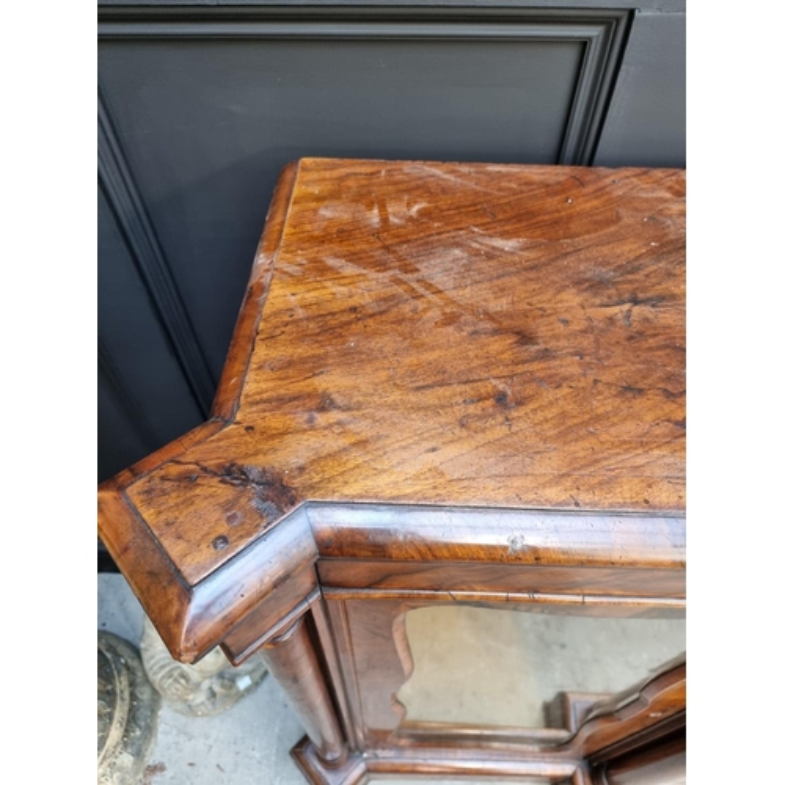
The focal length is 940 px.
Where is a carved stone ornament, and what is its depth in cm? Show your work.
Position in the image: (198, 677)
Endpoints: (142, 660), (251, 691)
Apparent size = √((251 - 142)² + (691 - 660)²) = 113 px
True size ≈ 21.8 cm
Distance from the camera = focal length · true size / apparent size = 940 · 21.8 / 113 = 181.3 cm
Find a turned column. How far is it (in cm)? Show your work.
Position in the image: (306, 688)
Endpoints: (283, 631), (336, 765)
Apparent size = √((336 - 283)² + (765 - 631)²) = 144 px
True size ≈ 19.2 cm
Distance from the camera = focal length · true size / apparent size = 940 · 19.2 / 144 = 125.3 cm
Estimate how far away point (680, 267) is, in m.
1.18
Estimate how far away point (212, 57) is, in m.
1.30
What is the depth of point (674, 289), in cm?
115.8
